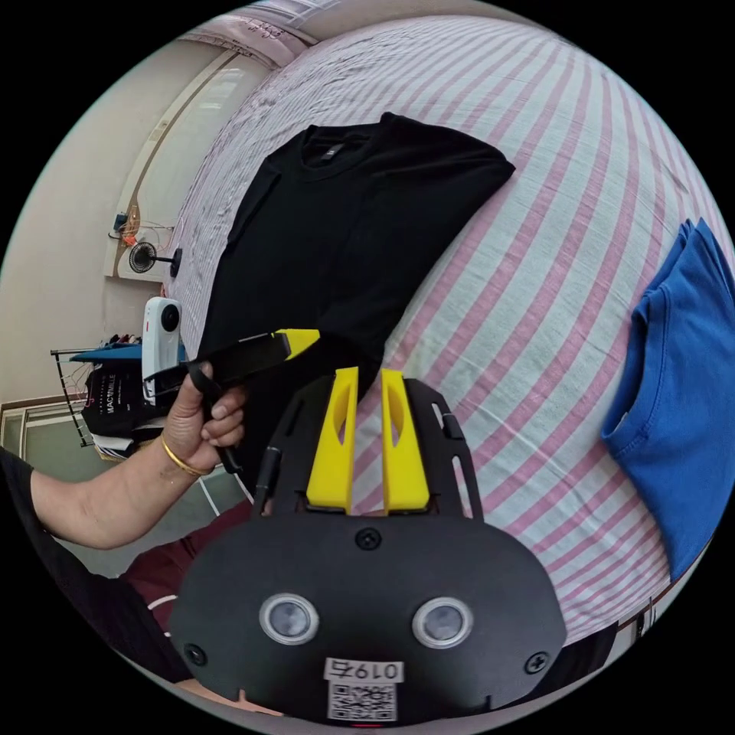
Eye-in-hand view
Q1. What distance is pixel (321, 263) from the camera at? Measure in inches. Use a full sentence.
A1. The z-distance from the camera to pixel (321, 263) is 10.8 inches.

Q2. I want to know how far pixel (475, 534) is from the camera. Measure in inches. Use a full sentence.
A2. Pixel (475, 534) has a depth from the camera of 1.7 inches.

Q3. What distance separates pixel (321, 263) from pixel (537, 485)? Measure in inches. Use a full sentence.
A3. Taking depth into account, pixel (321, 263) and pixel (537, 485) are 14.2 inches apart.

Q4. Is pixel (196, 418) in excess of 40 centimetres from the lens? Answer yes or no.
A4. no

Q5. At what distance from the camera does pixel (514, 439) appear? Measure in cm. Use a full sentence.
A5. From the viewpoint of this photo, pixel (514, 439) is 16.3 centimetres away.

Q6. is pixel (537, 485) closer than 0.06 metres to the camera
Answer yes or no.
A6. no

